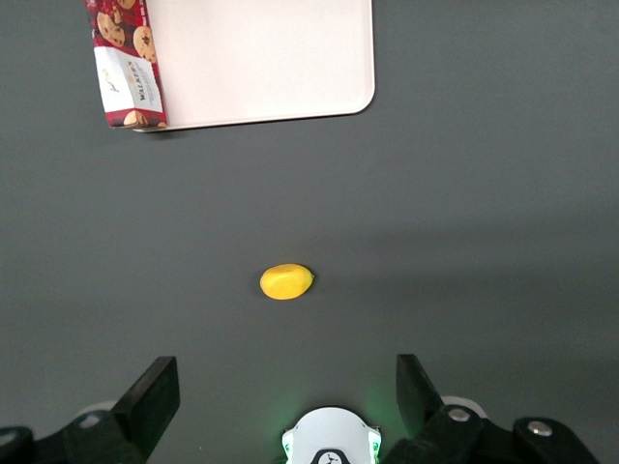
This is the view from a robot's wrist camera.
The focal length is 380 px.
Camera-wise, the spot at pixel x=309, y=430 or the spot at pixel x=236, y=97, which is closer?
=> spot at pixel x=236, y=97
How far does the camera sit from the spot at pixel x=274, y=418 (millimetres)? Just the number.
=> 716
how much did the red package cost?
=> can't tell from the photo.
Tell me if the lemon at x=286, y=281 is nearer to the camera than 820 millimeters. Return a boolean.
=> True
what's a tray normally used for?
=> it's normally used for holding or carrying things like food and dishes.
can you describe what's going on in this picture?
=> a small yellow fruit that looks like a lemon sits on a plain grey surface. above it there's a pale tray with a red package showing cookies at its left side, both cut off by the top of the photo. dark gripper fingers and a white rounded device with a green glow show at the bottom.
